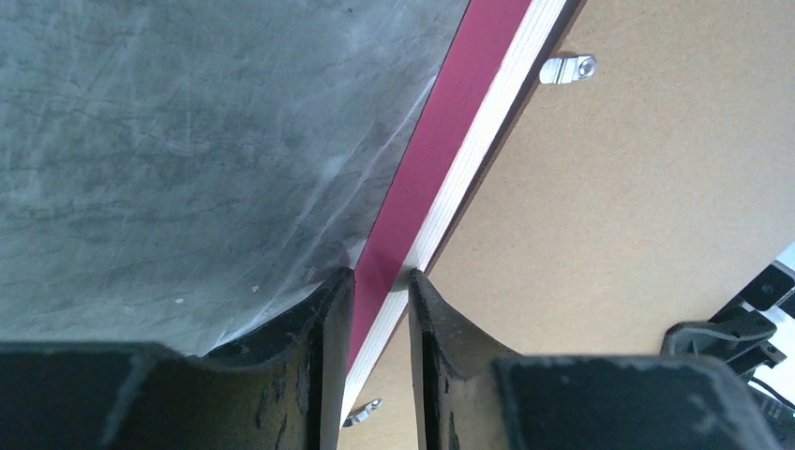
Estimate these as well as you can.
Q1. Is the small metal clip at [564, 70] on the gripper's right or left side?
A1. Looks like right.

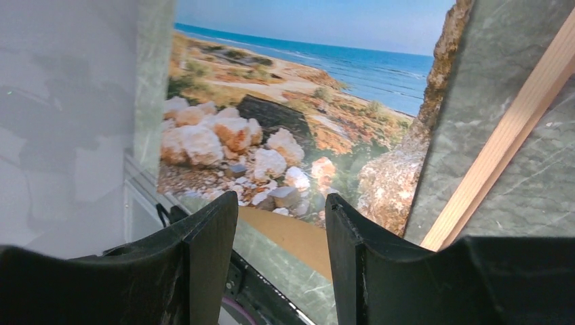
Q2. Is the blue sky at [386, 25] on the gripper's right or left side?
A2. Looks like right.

